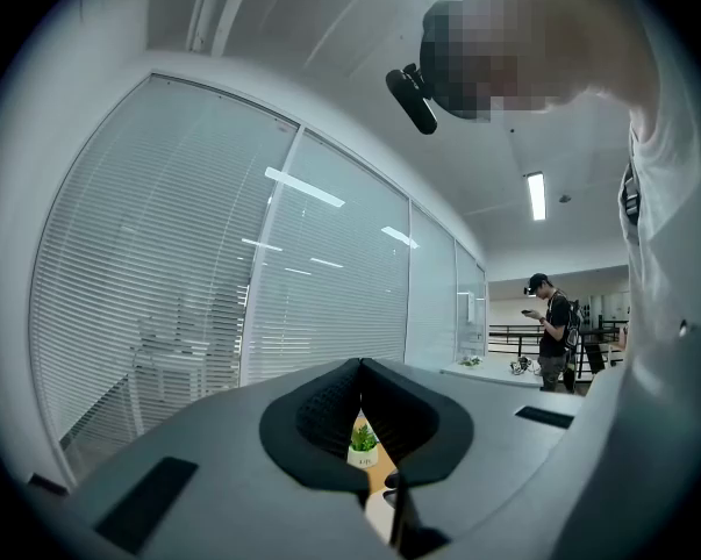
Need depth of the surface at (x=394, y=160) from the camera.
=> It's about 1.573 meters away.
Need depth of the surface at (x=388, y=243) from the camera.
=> It's about 1.384 meters away.
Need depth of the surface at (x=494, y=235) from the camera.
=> It's about 3.345 meters away.
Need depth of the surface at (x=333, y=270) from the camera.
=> It's about 1.062 meters away.
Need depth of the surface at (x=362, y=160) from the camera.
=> It's about 1.219 meters away.
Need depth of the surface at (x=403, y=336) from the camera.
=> It's about 1.424 meters away.
